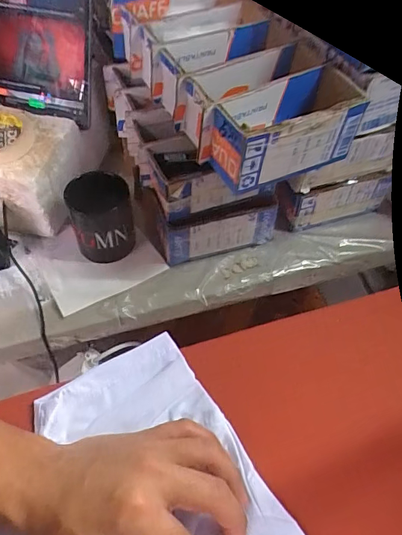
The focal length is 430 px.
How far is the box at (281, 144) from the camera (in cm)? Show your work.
Opposite edges: (210, 156), (368, 101)
Actual span ≈ 18.0 cm
Span in the image = sqrt((368 - 210)^2 + (156 - 101)^2) = 167 px
Depth = focal length * actual span / span in the image = 430 * 18.0 / 167 = 46.3 cm
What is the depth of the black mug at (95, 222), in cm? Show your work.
Opposite edges: (99, 170), (99, 263)
Actual span ≈ 12.5 cm
Span in the image = 263 - 170 = 93 px
Depth = focal length * actual span / span in the image = 430 * 12.5 / 93 = 57.8 cm
